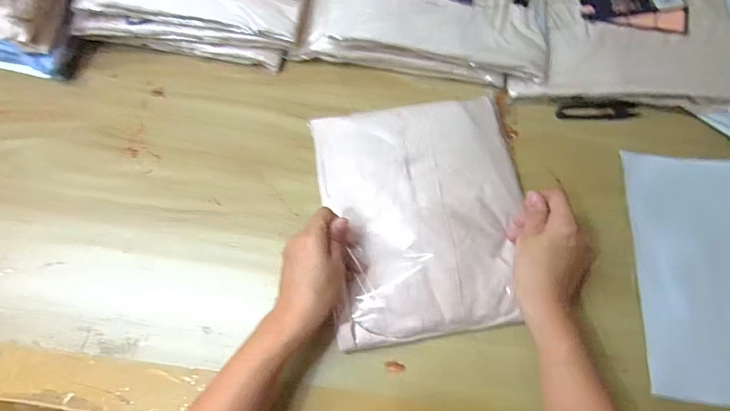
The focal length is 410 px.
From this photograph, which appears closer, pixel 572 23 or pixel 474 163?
pixel 474 163

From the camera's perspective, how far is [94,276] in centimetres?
41.0

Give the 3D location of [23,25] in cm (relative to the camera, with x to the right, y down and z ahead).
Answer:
(-37.4, -19.7, 44.7)

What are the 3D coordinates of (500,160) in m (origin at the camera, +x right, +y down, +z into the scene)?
(0.146, -0.048, 0.437)

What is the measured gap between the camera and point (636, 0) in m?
0.507

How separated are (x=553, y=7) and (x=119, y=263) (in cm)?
58.5

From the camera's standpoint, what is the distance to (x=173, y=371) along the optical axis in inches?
15.13

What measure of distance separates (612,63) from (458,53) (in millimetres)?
183

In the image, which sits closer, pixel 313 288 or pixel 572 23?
pixel 313 288

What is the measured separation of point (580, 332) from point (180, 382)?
0.365 m

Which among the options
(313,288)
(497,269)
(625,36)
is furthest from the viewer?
(625,36)

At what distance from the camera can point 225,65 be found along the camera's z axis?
515 millimetres

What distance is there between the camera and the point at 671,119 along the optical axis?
46.5 centimetres

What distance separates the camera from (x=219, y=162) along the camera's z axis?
0.471 m

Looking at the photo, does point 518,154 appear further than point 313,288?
Yes

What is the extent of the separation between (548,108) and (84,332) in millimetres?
549

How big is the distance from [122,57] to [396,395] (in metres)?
0.519

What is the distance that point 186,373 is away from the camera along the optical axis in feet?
1.261

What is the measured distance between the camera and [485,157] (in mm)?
432

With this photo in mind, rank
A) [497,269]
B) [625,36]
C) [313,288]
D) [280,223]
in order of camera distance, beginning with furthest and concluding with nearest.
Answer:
1. [625,36]
2. [280,223]
3. [497,269]
4. [313,288]

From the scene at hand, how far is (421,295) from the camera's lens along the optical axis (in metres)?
0.383

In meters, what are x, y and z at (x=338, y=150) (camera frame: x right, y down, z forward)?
(-0.029, -0.059, 0.442)

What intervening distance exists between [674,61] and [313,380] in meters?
0.522
